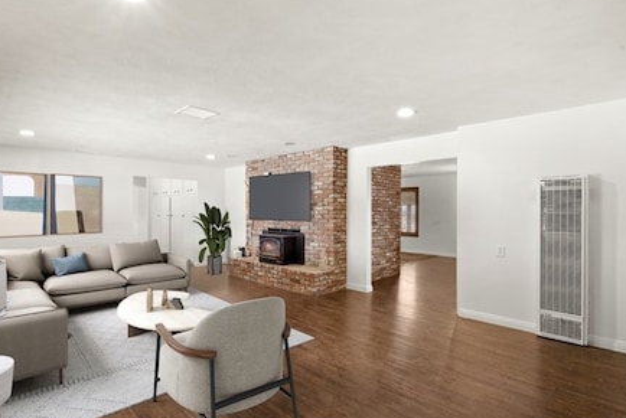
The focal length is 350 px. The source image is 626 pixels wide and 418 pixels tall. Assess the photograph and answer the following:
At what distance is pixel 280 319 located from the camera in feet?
7.36

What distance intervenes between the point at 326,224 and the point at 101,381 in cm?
409

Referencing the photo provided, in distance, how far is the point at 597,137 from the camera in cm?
376

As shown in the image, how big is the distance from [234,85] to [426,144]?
3218 millimetres

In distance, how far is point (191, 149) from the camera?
610 cm

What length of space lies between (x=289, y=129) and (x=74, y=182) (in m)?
4.57

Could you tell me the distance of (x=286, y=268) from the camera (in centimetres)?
615

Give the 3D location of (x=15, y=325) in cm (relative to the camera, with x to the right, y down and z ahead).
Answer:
(-215, 84, 241)

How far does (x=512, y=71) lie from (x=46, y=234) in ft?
23.7

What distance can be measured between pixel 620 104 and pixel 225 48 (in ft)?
12.5

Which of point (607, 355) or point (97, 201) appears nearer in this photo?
point (607, 355)

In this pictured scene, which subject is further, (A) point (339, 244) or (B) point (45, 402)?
(A) point (339, 244)

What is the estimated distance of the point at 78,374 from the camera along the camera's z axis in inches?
112

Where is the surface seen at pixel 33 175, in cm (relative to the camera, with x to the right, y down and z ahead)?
(-497, -61, 593)

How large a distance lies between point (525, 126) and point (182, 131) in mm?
4230

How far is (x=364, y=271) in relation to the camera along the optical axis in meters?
6.14

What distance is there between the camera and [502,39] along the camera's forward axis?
2319mm

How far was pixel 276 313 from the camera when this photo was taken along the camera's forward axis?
2.21m

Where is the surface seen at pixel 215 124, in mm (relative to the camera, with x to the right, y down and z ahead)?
(-1239, -1064, 4346)

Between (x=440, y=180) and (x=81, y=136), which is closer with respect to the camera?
(x=81, y=136)

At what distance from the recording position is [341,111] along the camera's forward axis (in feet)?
12.8

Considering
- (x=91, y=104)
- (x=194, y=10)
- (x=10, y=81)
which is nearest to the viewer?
(x=194, y=10)

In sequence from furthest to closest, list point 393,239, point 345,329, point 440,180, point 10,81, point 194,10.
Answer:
point 440,180
point 393,239
point 345,329
point 10,81
point 194,10
